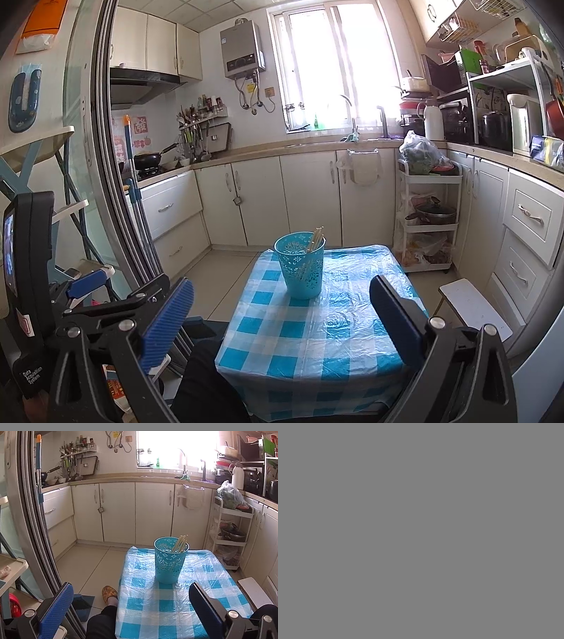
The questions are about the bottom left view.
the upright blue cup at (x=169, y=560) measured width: 109 millimetres
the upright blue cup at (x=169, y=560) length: 192 millimetres
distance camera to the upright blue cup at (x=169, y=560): 482 millimetres
